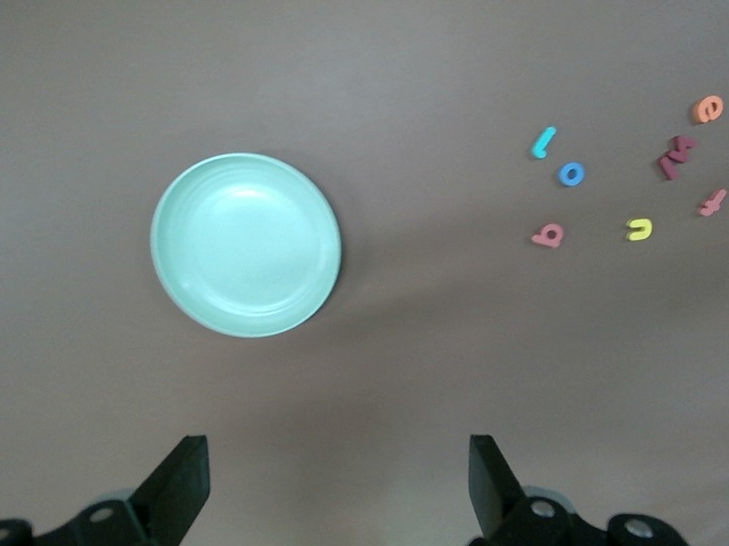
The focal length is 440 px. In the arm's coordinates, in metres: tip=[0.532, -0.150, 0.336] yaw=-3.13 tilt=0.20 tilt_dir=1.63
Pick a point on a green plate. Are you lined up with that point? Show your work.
Green plate: pixel (246, 243)
Going straight down, the gripper lands at: (355, 246)
Gap right in the picture ≈ -0.120 m
Gap up in the picture ≈ 0.007 m
Picture right, in the arm's axes = (cos(yaw), sin(yaw)) = (cos(-3.13), sin(-3.13)) = (-1.000, -0.012)
Picture up, in the arm's axes = (-sin(yaw), cos(yaw)) = (0.012, -1.000)
Move = gap right × picture right + gap up × picture up = -0.120 × (-1.000, -0.012) + 0.007 × (0.012, -1.000) = (0.120, -0.006) m
New position = tip + move = (0.532, -0.150) + (0.120, -0.006) = (0.652, -0.156) m
Distance to move = √(0.120² + (-0.006)²) = 0.120 m
Lined up (within 0.02 m)? 0.120 ≥ 0.02, so no
